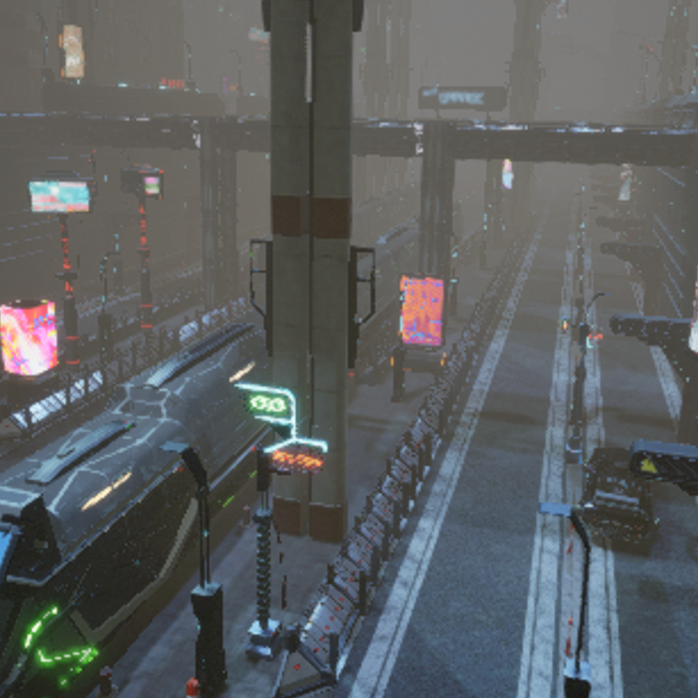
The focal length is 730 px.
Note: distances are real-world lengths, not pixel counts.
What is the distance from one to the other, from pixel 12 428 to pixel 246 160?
53574 mm

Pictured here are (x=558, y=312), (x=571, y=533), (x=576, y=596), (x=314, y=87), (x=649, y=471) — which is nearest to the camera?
(x=649, y=471)

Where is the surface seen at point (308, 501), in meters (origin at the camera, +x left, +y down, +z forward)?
(1.22, 4.48, 22.65)

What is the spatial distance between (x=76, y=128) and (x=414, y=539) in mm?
35340

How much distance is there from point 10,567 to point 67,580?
187 cm

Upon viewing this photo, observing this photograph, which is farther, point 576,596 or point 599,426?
point 599,426

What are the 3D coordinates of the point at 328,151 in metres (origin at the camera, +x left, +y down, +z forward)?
(0.53, -5.25, 18.59)

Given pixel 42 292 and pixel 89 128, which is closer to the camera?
pixel 89 128

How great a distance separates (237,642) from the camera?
59.9 feet

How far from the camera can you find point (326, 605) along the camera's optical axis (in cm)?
1845

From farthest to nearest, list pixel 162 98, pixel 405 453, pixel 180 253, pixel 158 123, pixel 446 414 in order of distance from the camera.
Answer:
pixel 180 253
pixel 162 98
pixel 158 123
pixel 446 414
pixel 405 453

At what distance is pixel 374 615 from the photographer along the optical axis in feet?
63.1

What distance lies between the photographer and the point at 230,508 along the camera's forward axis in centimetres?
2588

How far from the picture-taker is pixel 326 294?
19811 millimetres

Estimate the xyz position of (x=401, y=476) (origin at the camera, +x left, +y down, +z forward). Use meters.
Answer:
(-1.78, 4.13, 24.95)

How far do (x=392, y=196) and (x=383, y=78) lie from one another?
13936mm

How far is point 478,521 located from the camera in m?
23.4

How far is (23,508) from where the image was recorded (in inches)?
575

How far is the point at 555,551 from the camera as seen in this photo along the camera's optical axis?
21996 mm

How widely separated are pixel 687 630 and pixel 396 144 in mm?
27455

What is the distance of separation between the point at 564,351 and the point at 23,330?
30.3 meters

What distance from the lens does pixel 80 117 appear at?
4359 cm

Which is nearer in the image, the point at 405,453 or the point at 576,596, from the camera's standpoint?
the point at 576,596
